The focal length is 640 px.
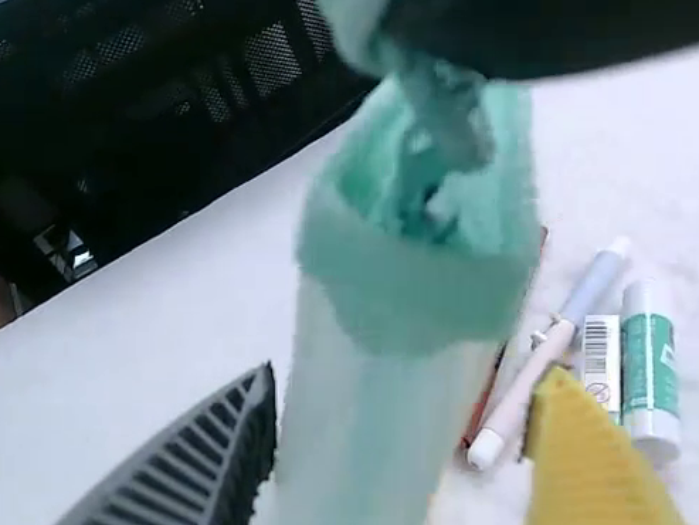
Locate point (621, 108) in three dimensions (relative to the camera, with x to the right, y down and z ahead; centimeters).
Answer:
(17.9, -10.2, 43.6)

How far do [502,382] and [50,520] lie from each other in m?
0.246

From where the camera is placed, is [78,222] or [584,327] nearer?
[584,327]

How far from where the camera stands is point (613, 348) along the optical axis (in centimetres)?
28.1

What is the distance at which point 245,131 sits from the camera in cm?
66.0

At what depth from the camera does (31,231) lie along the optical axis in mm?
1699

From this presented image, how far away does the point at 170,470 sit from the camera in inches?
3.97

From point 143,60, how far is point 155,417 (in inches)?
13.04

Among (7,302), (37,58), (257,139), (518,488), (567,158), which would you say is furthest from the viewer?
(7,302)

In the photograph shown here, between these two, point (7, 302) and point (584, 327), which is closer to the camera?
point (584, 327)

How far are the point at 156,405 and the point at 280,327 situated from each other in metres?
0.085

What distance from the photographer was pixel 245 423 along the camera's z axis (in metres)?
0.114

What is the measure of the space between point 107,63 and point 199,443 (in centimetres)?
50.4

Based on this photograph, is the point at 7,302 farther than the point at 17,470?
Yes

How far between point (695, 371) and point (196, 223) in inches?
14.36

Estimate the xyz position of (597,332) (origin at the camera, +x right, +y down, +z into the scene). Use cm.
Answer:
(11.0, 3.1, 29.1)

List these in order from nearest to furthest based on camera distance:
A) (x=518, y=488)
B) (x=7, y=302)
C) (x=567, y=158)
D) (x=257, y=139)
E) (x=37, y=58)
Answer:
(x=518, y=488) < (x=567, y=158) < (x=37, y=58) < (x=257, y=139) < (x=7, y=302)

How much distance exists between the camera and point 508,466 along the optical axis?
27.3cm

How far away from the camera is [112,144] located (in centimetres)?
60.4

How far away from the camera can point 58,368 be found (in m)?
0.429

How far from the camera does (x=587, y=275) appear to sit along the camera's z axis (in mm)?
329

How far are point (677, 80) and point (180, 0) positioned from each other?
14.74 inches

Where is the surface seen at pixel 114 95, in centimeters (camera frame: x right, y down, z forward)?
(-21.1, -14.9, 56.4)
